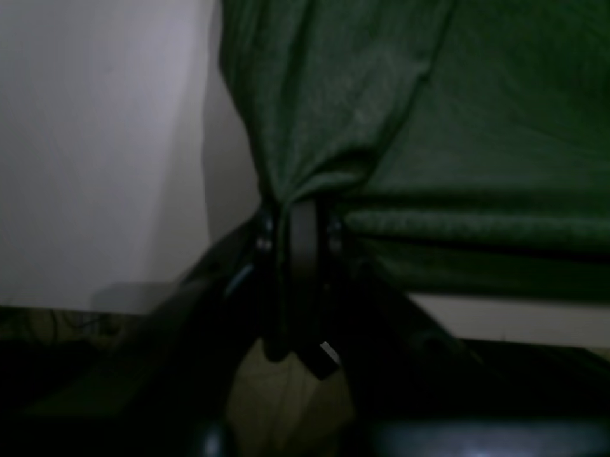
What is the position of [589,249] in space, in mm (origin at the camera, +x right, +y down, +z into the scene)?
(123, 9, 152)

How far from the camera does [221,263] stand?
0.09m

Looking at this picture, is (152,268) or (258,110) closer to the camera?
(258,110)

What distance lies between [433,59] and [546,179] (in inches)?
2.78

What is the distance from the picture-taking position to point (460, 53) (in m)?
0.14

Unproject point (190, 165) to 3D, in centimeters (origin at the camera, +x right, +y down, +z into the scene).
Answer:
(-5.6, -3.1, 16.8)

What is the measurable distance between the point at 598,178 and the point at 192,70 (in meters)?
0.19

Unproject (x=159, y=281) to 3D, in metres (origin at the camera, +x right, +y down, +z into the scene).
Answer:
(-0.074, 0.027, 0.172)

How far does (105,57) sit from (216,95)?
0.06 meters

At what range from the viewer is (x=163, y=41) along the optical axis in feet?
0.53

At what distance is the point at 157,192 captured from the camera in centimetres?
16.8

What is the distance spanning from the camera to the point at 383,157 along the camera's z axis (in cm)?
14.1

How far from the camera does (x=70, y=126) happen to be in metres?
0.16

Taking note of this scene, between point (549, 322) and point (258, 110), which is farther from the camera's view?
point (549, 322)

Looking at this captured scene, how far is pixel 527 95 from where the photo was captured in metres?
0.15

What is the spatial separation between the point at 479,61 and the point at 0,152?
22.4cm

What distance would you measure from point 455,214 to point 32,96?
0.668ft

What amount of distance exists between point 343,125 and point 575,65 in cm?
10.3

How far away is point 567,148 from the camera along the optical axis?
152 millimetres

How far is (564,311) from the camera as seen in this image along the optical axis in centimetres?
17.0
